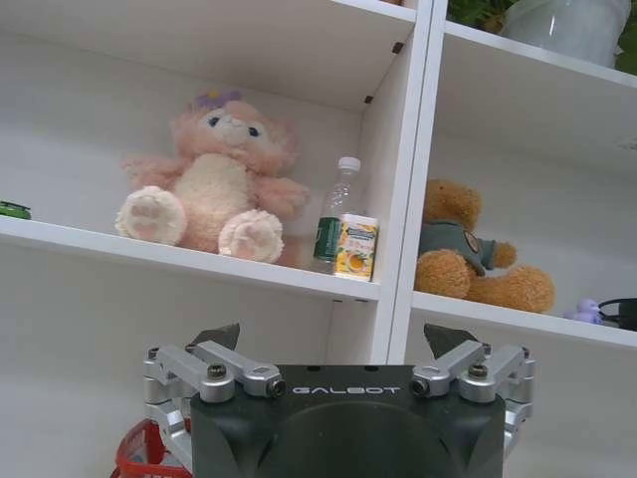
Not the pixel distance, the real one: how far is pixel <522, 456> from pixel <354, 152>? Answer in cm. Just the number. 60.3
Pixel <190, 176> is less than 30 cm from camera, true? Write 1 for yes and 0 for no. 0
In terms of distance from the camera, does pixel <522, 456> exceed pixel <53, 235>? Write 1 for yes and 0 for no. 1
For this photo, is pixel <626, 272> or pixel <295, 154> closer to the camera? pixel <295, 154>
